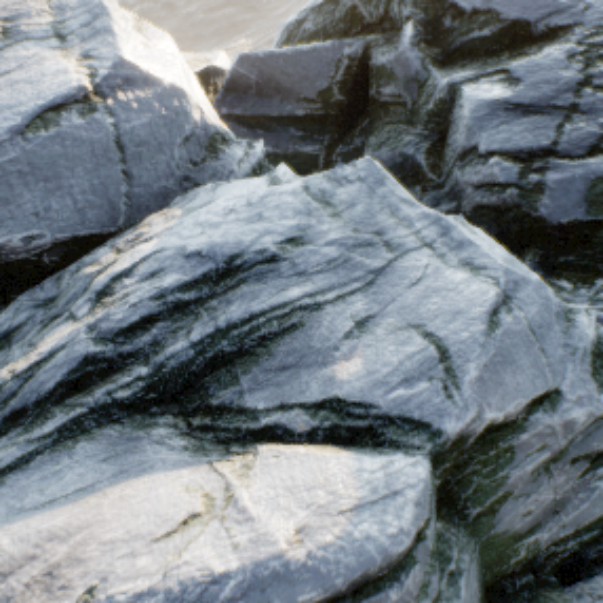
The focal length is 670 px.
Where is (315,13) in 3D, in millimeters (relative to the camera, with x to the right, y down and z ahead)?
(272, -6450, 14831)

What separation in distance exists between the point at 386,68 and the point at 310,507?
886cm

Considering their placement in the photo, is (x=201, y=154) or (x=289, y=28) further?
(x=289, y=28)

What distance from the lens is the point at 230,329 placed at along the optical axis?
609cm

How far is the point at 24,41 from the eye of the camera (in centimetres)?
1005

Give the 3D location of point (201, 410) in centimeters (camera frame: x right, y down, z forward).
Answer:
(-87, 91, 572)

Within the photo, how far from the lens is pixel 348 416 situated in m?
5.14

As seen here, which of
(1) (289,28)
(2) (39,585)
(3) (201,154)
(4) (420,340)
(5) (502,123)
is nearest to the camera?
(2) (39,585)

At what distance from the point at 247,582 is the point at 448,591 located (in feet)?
5.12

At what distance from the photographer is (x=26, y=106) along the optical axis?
8.24 m

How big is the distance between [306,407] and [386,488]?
43.6 inches

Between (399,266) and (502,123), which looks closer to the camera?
(399,266)

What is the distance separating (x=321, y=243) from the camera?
22.4 ft

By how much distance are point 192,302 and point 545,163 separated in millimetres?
4645

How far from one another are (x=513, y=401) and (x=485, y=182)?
4.11 metres

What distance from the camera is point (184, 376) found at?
5.96 meters

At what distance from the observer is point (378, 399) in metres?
5.14

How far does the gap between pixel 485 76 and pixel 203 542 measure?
7.68 metres

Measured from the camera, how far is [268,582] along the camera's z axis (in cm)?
391

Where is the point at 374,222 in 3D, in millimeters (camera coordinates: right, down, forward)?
(731, -841, 7113)

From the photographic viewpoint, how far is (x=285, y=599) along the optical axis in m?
3.89

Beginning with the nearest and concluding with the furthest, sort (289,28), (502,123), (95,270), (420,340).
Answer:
(420,340)
(95,270)
(502,123)
(289,28)

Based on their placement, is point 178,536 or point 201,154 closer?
point 178,536
